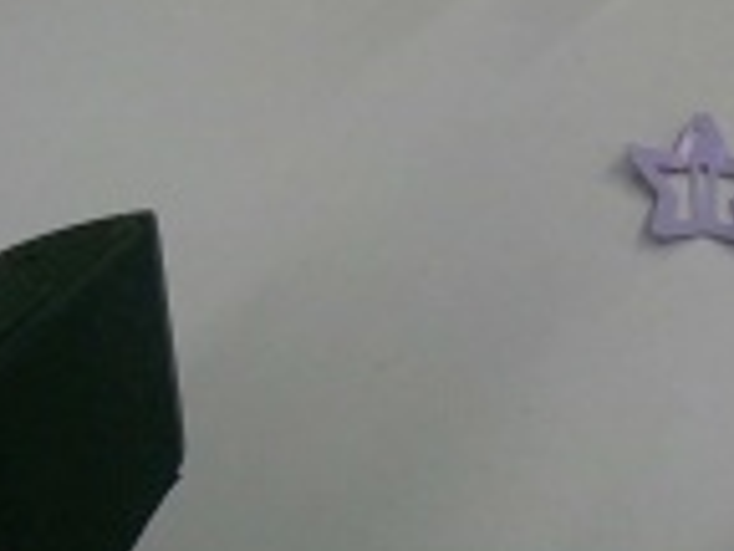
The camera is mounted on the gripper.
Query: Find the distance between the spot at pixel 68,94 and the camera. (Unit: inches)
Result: 8.4 in
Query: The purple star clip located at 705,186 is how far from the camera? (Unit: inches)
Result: 7.4 in
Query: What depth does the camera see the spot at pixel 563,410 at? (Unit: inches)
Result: 6.6 in
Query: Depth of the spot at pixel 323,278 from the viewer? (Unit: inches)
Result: 7.3 in
